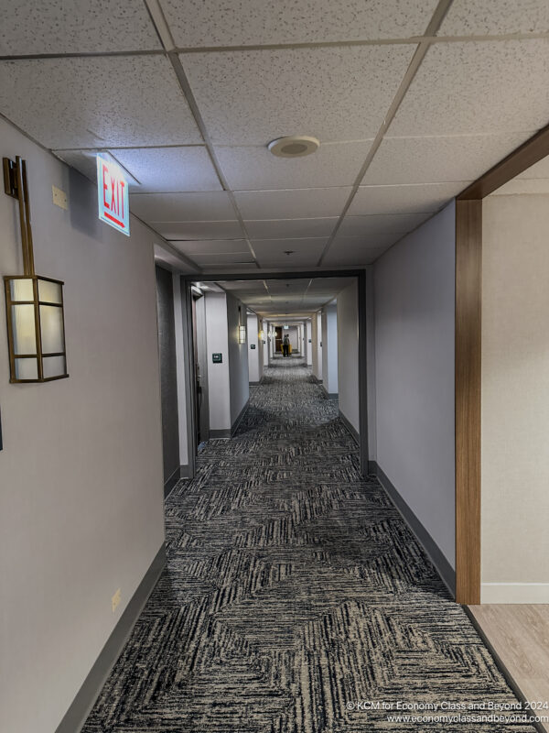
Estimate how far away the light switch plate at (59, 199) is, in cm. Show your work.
Edge pixels: (52, 185), (66, 209)
True size: about 10.1 cm
Size in pixels = sqrt((66 - 52)^2 + (209 - 185)^2) = 28 px
Focal length: about 440 px
Distance from the camera = focal length * true size / size in pixels = 440 * 10.1 / 28 = 158.7 cm
